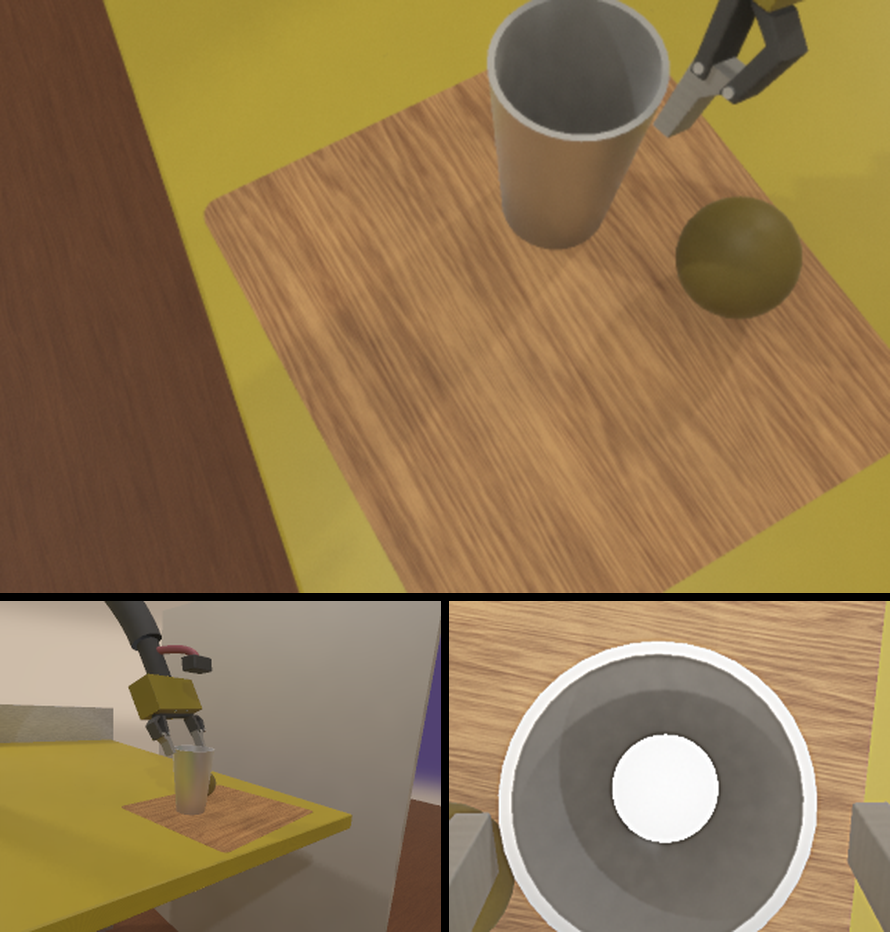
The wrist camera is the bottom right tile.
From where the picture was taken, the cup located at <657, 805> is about 23.9 cm away.
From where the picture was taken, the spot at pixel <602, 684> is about 14.3 cm away.
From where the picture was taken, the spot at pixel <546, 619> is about 24.5 cm away.
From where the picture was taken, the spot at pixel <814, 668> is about 24.3 cm away.
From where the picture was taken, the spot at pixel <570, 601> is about 24.5 cm away.
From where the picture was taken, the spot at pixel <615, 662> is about 13.0 cm away.
